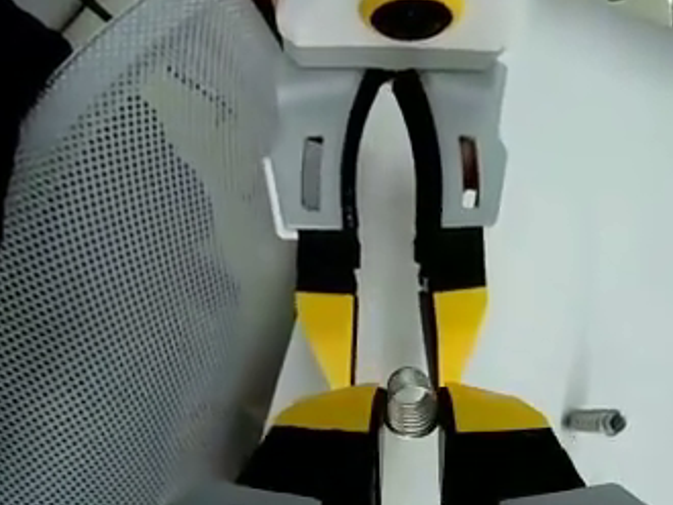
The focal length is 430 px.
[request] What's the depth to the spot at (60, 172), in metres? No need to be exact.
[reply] It's about 0.16 metres away.
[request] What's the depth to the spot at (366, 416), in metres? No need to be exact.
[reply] It's about 0.10 metres away.
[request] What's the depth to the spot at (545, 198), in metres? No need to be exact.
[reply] It's about 0.28 metres away.
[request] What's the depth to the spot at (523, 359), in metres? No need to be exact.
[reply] It's about 0.25 metres away.
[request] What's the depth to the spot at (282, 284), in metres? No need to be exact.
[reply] It's about 0.29 metres away.
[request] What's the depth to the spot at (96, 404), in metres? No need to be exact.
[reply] It's about 0.18 metres away.
